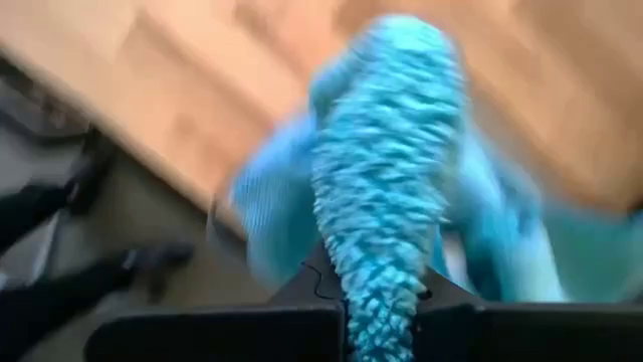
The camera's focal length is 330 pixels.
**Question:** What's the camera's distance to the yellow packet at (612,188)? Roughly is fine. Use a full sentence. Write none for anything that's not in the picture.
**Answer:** none

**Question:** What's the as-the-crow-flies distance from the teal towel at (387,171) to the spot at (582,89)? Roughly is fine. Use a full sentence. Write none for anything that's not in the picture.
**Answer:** Measured point to point, the teal towel at (387,171) and the spot at (582,89) are 28 centimetres apart.

